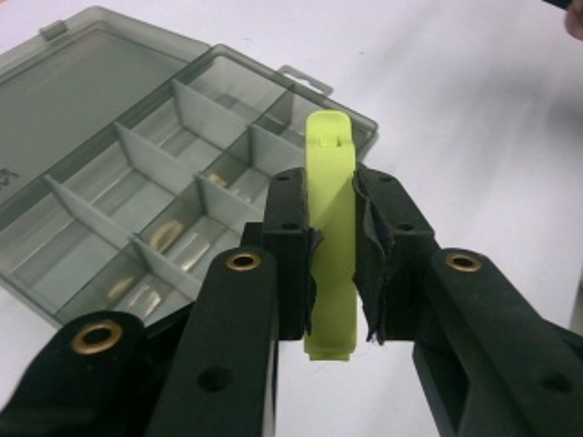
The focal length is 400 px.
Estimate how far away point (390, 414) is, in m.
0.202
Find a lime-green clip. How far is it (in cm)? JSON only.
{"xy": [328, 345], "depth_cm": 9.5}
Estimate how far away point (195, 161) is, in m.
0.273
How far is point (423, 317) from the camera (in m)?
0.081
